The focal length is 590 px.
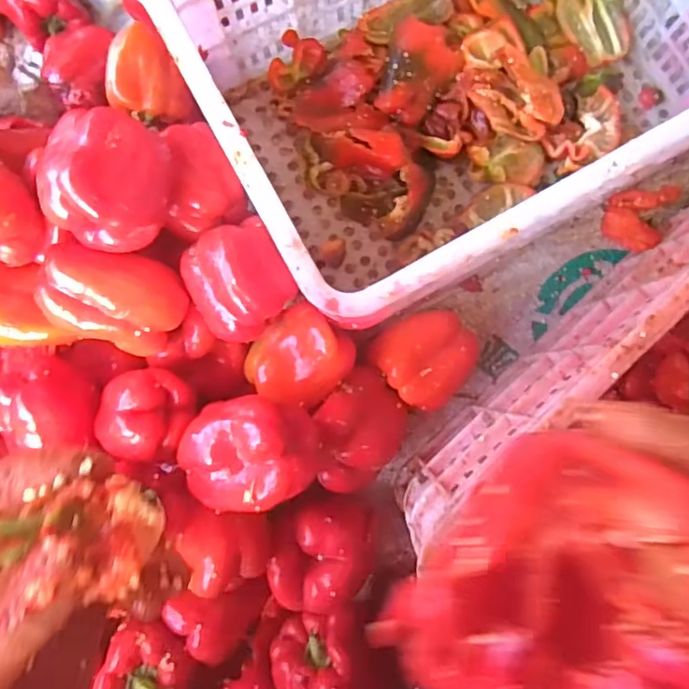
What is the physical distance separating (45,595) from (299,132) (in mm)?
572

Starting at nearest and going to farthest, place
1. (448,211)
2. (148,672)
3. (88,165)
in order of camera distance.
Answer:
1. (88,165)
2. (148,672)
3. (448,211)

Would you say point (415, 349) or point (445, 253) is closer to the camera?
point (445, 253)

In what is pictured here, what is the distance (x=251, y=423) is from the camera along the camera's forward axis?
51.4 centimetres

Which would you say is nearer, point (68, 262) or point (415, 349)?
point (68, 262)

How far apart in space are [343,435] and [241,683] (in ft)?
0.864

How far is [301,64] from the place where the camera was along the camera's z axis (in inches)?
25.92

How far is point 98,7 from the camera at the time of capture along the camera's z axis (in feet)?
2.269

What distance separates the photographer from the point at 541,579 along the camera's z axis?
312mm

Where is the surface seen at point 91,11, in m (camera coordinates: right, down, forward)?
(-0.313, -0.417, 0.700)

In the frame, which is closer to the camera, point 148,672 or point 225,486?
point 225,486

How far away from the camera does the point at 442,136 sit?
64.9cm

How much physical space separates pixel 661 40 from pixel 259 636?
0.774 metres

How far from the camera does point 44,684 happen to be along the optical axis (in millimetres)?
235

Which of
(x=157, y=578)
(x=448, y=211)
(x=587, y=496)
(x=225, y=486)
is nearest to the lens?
(x=157, y=578)

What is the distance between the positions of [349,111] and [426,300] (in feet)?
0.761

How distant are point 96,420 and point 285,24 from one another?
1.467 feet

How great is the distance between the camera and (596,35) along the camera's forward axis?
25.91 inches

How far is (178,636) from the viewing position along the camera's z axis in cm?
59.2

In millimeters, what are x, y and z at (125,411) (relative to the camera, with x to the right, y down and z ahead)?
(-191, 54, 535)

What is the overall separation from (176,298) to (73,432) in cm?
15.1

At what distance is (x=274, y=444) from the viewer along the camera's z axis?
1.669ft

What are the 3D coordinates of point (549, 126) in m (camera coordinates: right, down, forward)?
(0.227, -0.245, 0.621)
